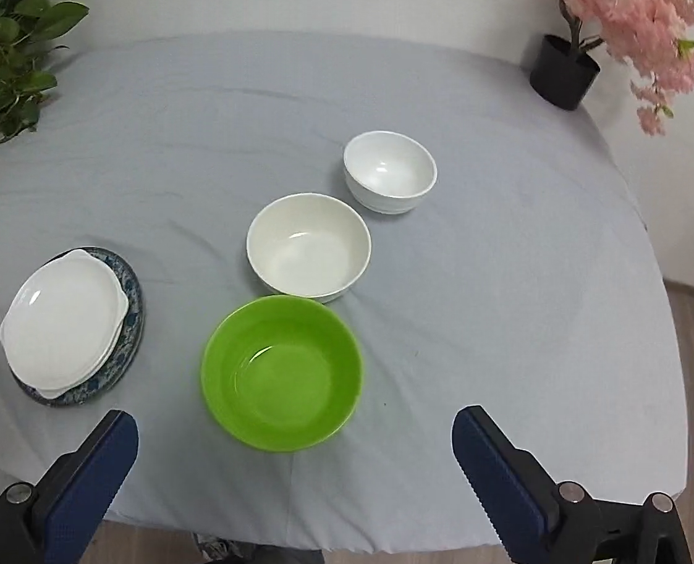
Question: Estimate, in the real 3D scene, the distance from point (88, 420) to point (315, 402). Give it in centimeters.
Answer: about 26.6 cm

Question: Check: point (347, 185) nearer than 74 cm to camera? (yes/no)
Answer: yes

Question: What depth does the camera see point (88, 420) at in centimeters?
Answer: about 34.0 cm

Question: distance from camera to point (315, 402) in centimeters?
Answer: about 37.2 cm

